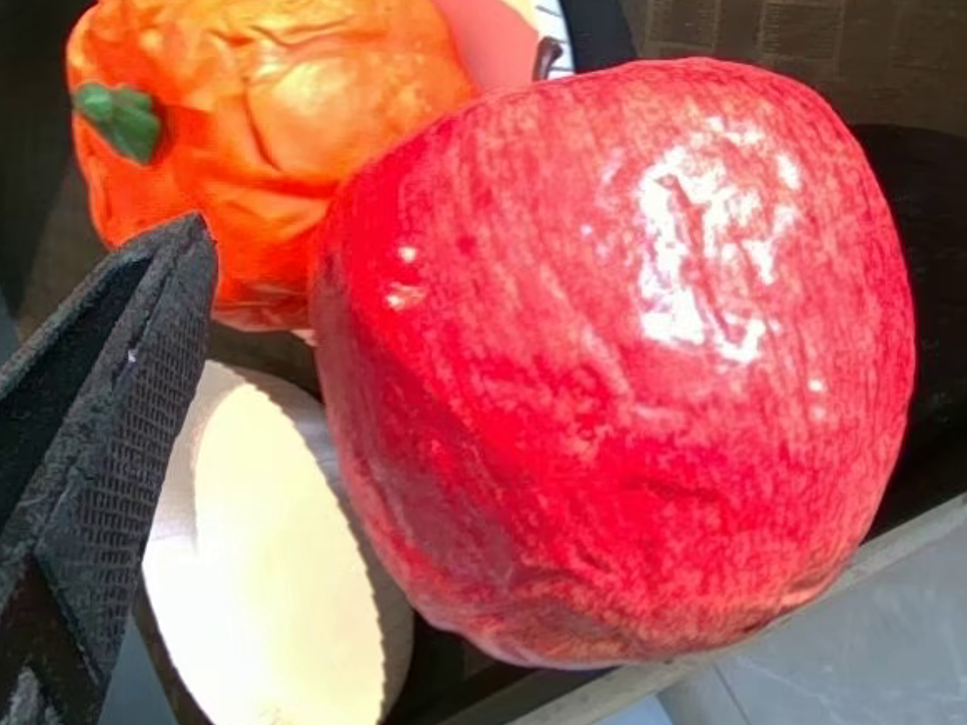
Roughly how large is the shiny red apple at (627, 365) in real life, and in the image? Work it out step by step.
Actual size ~ 7.1 cm
Edges: (334, 430), (910, 303)
Apparent size = sqrt((910 - 334)**2 + (430 - 303)**2) = 590 px
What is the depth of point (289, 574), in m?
0.270
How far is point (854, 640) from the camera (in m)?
1.098
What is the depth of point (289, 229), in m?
0.178
